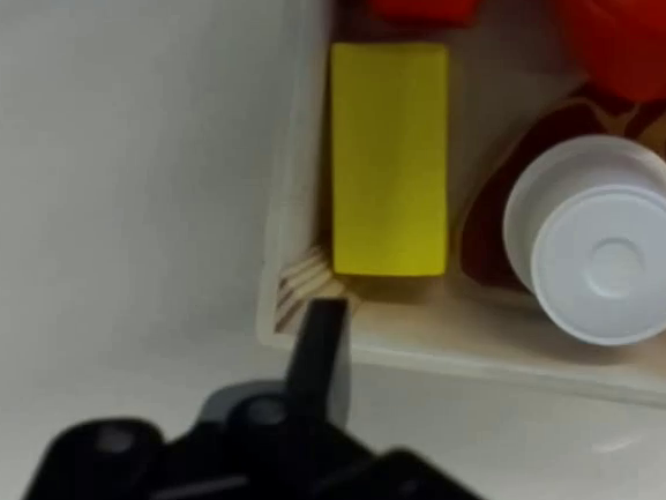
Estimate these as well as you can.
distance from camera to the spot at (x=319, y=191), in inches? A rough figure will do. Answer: 9 in
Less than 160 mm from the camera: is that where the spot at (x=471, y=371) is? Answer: no
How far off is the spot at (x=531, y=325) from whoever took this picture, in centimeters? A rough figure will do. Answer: 23 cm
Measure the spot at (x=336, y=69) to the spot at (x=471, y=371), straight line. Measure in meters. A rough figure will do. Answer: 0.08 m
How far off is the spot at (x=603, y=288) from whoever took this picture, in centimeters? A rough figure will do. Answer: 18 cm
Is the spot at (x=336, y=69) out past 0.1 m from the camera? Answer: yes
